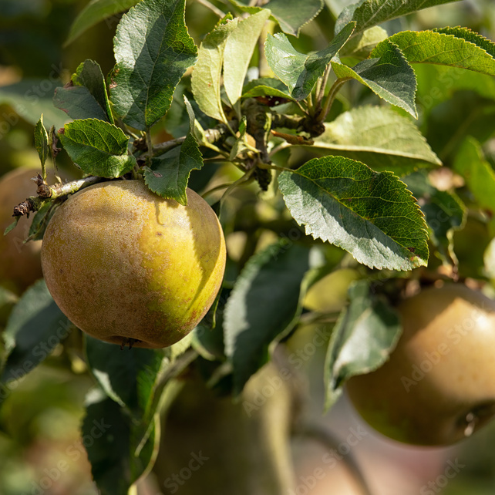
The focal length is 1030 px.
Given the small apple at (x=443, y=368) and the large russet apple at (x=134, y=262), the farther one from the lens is the small apple.
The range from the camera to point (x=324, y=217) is 35.3 cm.
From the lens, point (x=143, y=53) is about 35.4 cm away.
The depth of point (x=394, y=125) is 39.2 cm.
